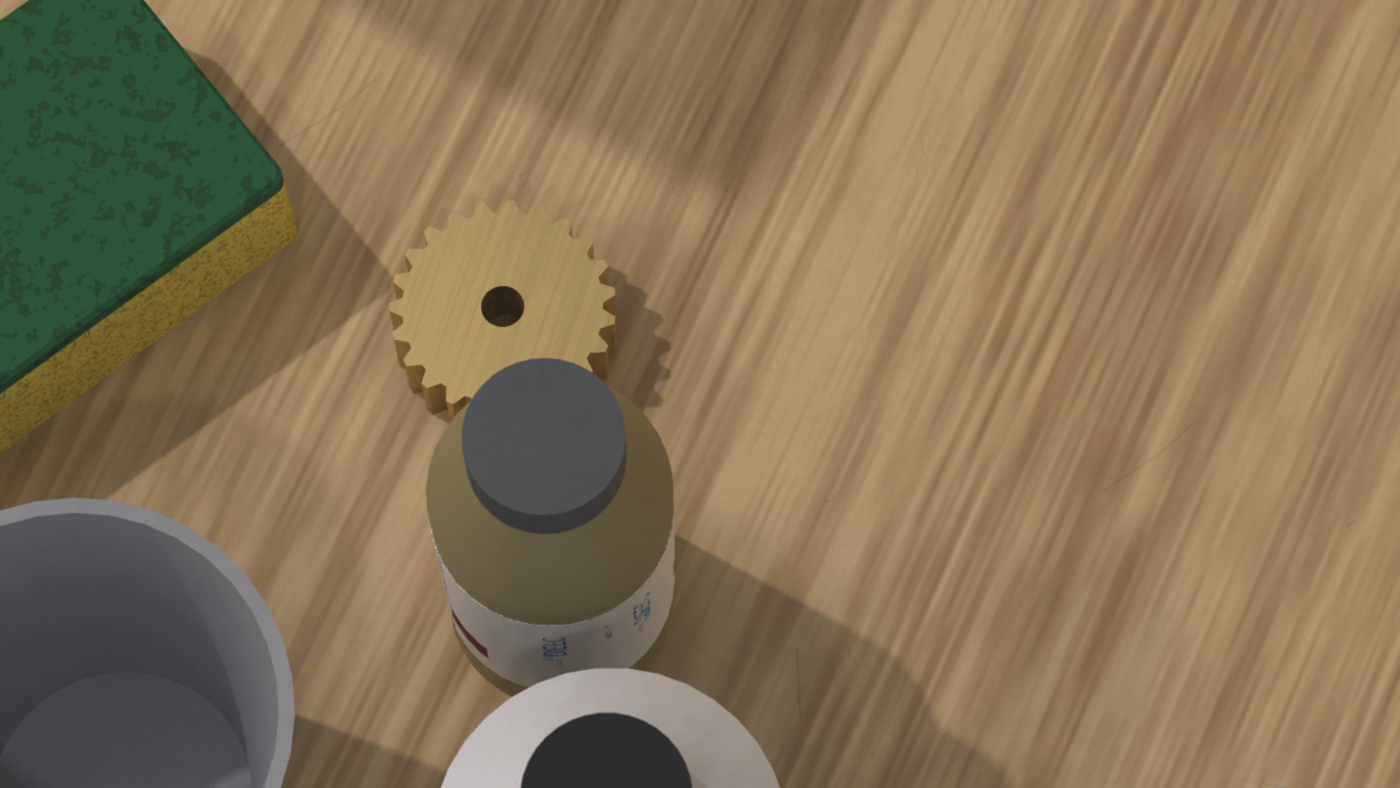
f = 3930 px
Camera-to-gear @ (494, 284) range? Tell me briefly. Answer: Somewhere near 83.0 cm.
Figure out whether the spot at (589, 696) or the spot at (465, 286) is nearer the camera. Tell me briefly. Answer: The spot at (589, 696), it seems.
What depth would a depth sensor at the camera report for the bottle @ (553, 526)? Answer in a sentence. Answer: It's 72.1 cm away.
